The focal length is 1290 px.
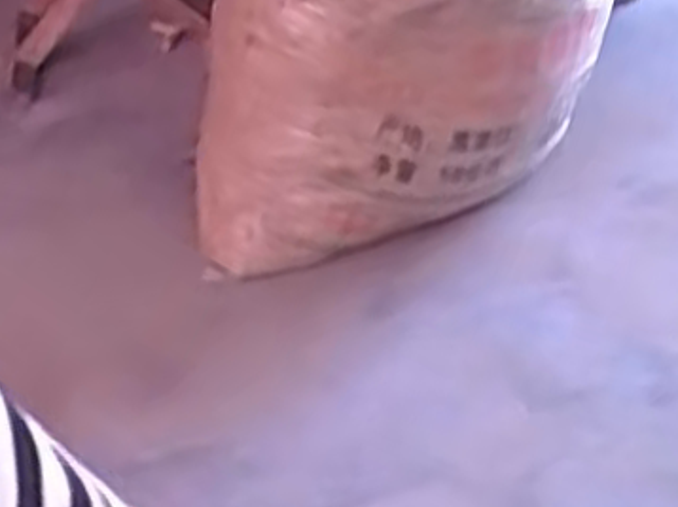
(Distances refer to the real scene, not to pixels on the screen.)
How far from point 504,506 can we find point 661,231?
348 mm

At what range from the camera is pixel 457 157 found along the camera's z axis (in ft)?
3.874

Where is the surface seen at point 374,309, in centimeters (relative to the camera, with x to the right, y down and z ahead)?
(3.2, 5.1, 119.6)

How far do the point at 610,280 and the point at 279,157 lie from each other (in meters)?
0.322

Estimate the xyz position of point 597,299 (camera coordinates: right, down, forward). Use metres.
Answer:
(0.230, 0.041, 1.155)

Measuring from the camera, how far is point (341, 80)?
1.131 m

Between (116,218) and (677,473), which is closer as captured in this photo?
(677,473)

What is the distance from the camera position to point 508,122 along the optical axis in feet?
3.967

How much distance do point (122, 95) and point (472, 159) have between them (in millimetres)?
553

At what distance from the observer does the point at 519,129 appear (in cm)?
122.8

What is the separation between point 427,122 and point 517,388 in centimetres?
24.4

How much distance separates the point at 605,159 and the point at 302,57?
0.470m

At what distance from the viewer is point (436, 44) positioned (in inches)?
44.25

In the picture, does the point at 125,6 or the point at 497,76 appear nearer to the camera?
the point at 497,76

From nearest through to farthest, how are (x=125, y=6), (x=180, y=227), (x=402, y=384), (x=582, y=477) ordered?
(x=582, y=477)
(x=402, y=384)
(x=180, y=227)
(x=125, y=6)

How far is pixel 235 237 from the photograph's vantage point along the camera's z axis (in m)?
1.215

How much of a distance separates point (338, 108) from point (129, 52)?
1.720 ft

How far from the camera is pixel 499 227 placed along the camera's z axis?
1.279 m

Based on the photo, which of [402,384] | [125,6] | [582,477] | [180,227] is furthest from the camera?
[125,6]

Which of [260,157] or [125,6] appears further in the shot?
[125,6]

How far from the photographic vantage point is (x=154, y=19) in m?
1.569

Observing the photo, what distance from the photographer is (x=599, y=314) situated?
1.146 meters

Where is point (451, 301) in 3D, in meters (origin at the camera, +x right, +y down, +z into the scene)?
(0.103, 0.043, 1.182)
